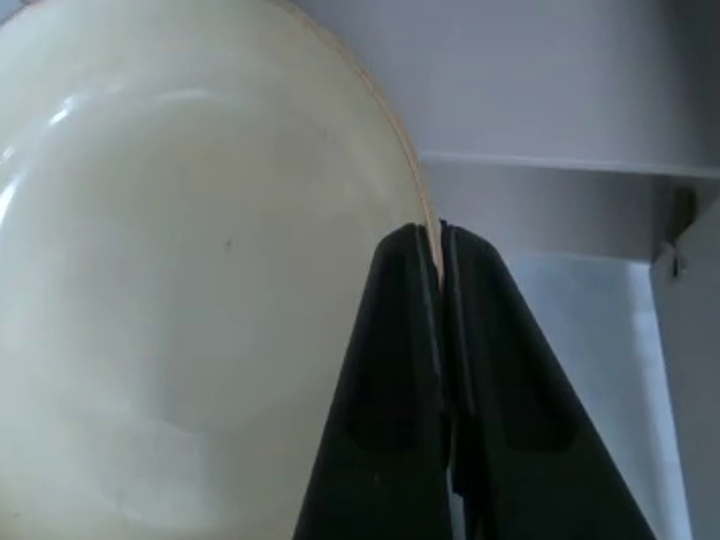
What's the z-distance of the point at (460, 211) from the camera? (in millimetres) 819 mm
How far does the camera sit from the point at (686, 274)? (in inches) 24.8 in
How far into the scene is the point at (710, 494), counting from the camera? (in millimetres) 619 mm
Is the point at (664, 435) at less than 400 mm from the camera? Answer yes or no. no
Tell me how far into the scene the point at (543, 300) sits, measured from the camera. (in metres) 0.894 m
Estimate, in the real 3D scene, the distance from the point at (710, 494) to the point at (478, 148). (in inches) 16.0 in
